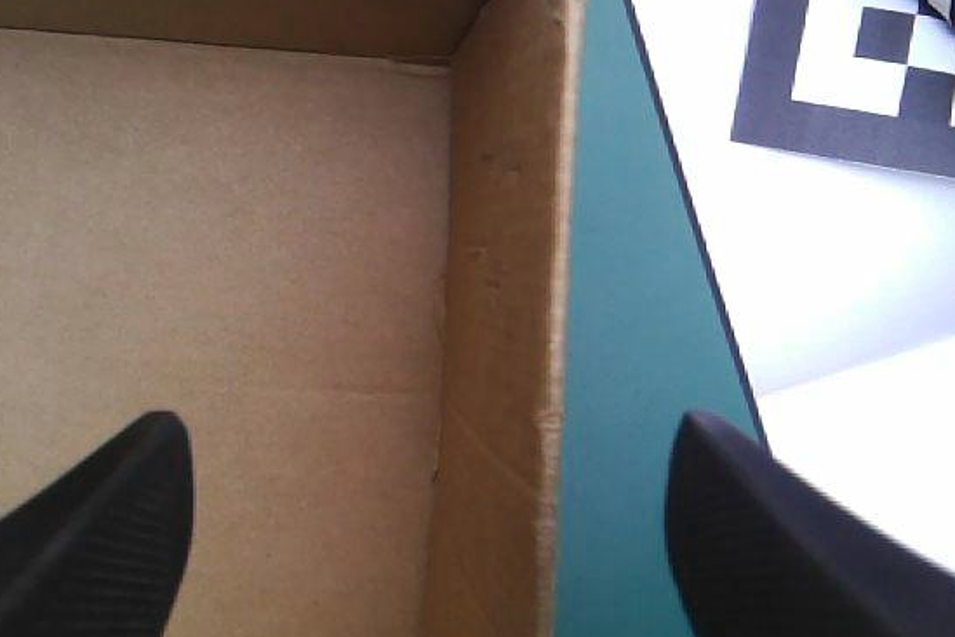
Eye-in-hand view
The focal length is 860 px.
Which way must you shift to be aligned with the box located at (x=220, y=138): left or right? Pretty sure it's left.
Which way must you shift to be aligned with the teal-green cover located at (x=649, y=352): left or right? Pretty sure it's right.
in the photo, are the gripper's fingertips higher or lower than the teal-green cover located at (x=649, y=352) In the photo, the gripper's fingertips appear lower than the teal-green cover located at (x=649, y=352).
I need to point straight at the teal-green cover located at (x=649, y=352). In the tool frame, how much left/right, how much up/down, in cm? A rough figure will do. You'd move 7 cm to the right and 4 cm down.
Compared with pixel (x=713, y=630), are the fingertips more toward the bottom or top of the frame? The fingertips are nearer the top of the frame than pixel (x=713, y=630).
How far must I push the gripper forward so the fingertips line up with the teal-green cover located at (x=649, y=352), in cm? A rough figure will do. 12 cm along the approach axis.
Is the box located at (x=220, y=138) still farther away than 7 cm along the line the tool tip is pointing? Yes.
